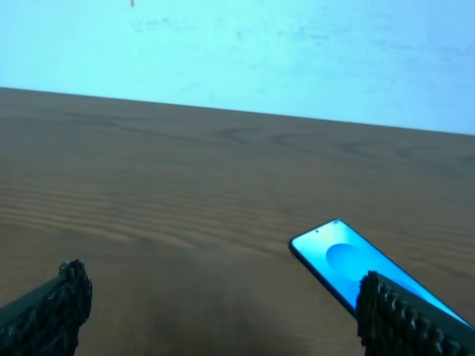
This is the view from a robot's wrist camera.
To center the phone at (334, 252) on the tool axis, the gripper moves 108 mm to the right and 130 mm down.
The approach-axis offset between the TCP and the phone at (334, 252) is 178 mm.
